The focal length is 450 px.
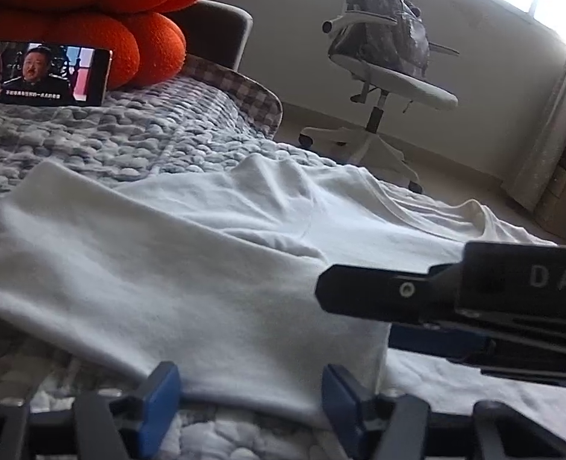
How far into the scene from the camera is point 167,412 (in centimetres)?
11.7

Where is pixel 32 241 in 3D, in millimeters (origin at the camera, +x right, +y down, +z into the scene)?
(-112, 3, 181)

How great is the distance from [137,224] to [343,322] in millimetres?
108

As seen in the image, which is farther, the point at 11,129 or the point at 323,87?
the point at 323,87

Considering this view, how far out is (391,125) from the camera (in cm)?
239.0

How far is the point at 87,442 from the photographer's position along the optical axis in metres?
0.074

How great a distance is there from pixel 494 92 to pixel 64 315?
8.695 feet

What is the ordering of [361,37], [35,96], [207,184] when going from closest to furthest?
[207,184], [35,96], [361,37]

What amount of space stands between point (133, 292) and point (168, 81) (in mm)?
553

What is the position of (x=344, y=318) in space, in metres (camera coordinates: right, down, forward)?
(0.026, 0.036, 0.183)

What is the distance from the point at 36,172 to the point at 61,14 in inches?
14.95

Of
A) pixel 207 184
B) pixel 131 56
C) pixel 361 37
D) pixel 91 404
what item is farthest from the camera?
pixel 361 37

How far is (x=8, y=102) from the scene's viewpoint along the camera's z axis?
1.361ft

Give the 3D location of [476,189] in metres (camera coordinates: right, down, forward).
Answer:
(1.111, -0.249, 2.422)

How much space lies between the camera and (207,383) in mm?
156

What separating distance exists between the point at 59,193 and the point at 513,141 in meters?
2.737

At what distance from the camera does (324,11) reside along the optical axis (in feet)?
6.937

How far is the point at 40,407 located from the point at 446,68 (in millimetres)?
2531

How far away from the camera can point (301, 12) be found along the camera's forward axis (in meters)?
2.113

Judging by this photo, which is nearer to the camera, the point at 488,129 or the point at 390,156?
the point at 390,156

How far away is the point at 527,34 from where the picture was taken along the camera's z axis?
2167mm

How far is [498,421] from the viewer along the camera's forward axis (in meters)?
0.085

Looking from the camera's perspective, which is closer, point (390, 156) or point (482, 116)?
point (390, 156)
